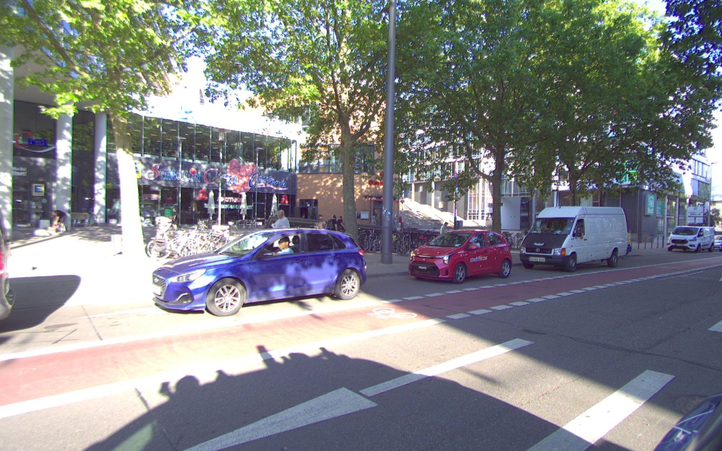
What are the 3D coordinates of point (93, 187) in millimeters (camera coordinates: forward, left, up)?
(33546, 22164, 3029)

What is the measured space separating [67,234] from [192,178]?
15875 millimetres

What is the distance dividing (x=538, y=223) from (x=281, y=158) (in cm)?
3615

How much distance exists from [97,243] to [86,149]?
18.6 m

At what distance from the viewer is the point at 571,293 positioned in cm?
948

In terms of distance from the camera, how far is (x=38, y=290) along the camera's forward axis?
319 inches

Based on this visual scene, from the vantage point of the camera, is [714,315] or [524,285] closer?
[714,315]

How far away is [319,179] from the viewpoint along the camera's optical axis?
45032 mm

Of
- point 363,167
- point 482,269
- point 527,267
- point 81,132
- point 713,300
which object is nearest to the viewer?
point 713,300

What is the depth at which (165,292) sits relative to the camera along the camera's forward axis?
6577 mm

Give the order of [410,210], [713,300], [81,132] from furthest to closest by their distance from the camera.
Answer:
[410,210] > [81,132] > [713,300]

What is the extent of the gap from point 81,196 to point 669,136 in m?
43.6

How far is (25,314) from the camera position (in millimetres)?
6579

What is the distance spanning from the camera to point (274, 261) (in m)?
7.40

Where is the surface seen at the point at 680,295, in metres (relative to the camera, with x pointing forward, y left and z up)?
(9.34, -7.36, -1.55)

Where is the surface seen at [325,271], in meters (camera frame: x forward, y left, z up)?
(8.11, 0.71, -0.88)

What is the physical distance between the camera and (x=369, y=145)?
703 inches

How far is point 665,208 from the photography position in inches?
2323

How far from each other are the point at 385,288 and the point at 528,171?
29.6m

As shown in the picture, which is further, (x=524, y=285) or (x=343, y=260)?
(x=524, y=285)

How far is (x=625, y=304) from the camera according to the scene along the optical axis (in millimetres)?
8210

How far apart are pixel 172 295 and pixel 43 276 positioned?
17.6 feet

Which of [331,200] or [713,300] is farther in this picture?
[331,200]
